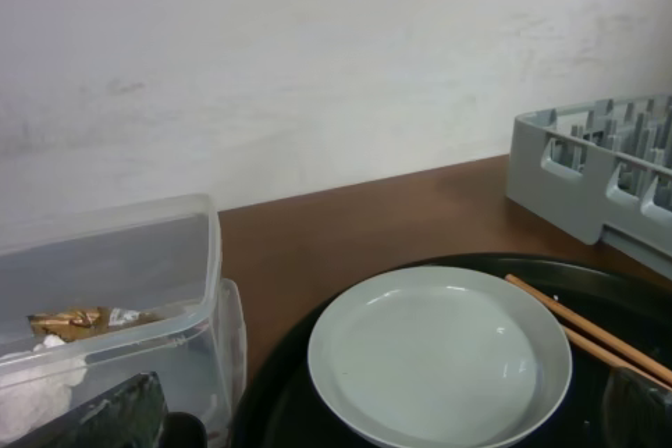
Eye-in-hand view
| range to the brown-gold crinkled wrapper at [78, 323] from gripper tips | 37.9 cm |
